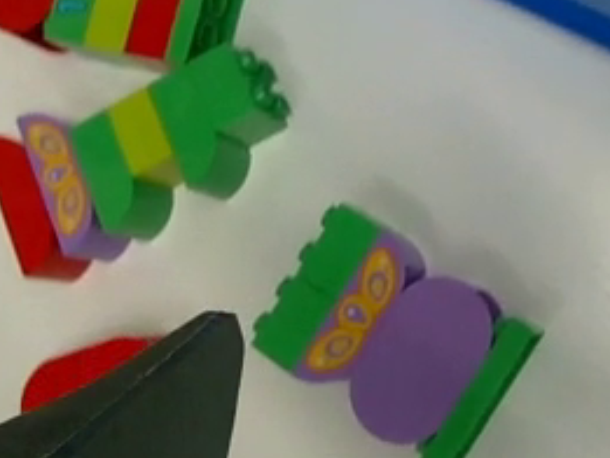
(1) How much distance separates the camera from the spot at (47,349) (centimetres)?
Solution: About 41.9 cm from the camera.
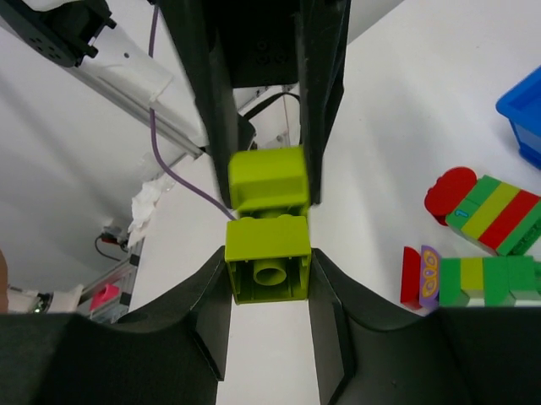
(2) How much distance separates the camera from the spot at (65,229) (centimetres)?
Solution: About 128.4 cm from the camera.
